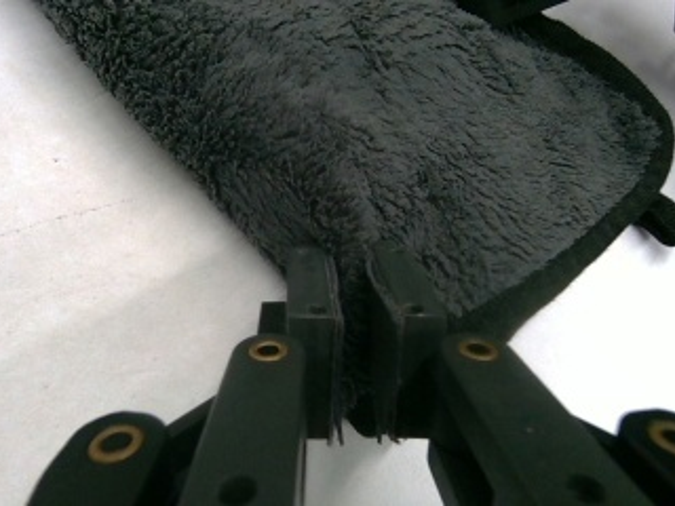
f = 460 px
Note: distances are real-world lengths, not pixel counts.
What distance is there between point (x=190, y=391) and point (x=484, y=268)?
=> 3.0 inches
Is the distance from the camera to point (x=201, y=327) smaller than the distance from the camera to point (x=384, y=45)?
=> yes
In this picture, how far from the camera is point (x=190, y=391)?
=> 3.9 inches
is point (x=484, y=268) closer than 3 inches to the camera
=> no
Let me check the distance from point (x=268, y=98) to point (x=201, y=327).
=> 2.2 inches
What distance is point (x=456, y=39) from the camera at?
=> 6.7 inches
